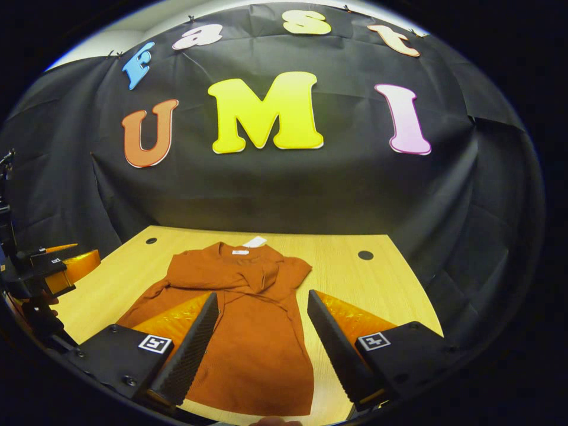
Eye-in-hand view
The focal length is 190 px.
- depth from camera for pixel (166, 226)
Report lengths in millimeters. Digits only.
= 786
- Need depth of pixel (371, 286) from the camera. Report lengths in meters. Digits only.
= 0.444
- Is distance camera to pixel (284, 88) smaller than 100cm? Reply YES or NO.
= YES
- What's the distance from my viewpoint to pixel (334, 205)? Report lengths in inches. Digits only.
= 25.4
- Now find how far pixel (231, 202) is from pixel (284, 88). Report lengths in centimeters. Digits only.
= 48.8
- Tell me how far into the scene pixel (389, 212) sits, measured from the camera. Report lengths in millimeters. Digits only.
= 637
